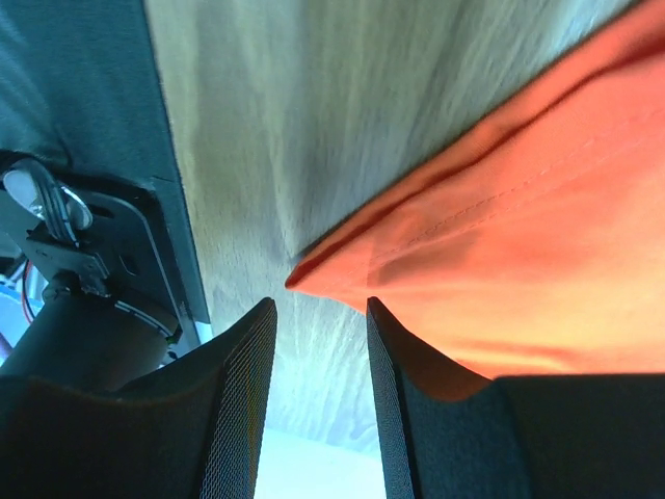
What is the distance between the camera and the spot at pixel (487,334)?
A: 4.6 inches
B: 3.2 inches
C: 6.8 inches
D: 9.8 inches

C

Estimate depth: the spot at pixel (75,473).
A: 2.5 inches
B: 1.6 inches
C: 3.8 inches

B

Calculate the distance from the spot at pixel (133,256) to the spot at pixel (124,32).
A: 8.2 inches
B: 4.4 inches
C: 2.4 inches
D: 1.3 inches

B

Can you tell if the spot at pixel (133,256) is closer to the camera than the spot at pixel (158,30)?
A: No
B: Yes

A

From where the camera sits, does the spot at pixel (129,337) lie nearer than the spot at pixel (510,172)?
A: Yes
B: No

B

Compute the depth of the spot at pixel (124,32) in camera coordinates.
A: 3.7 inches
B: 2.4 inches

A

